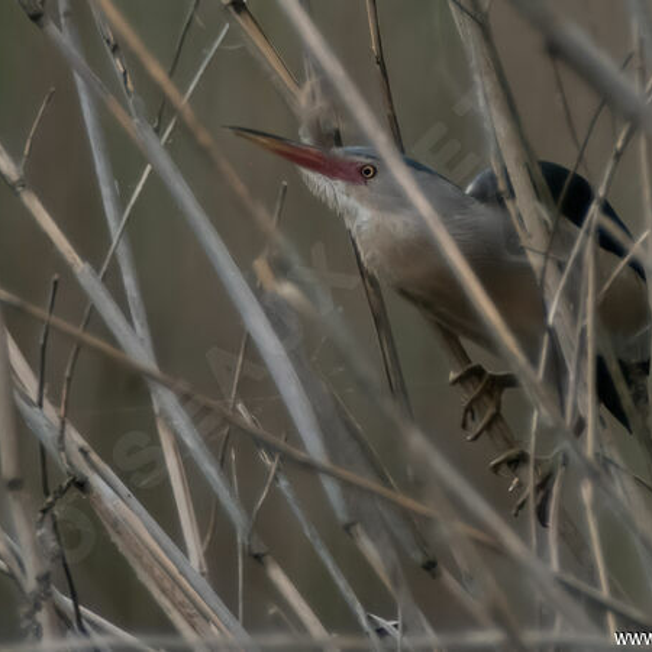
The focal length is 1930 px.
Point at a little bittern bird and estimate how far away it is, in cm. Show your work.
Position in the image: (478, 247)
Endpoints: (232, 128), (646, 333)
Size in the image = sqrt((646 - 232)^2 + (333 - 128)^2) = 462 px
Real size: about 24.0 cm
Distance = focal length * real size / size in the image = 1930 * 24.0 / 462 = 100.3 cm
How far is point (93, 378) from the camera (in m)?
1.203
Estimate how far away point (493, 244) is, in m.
1.001
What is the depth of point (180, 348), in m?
1.199
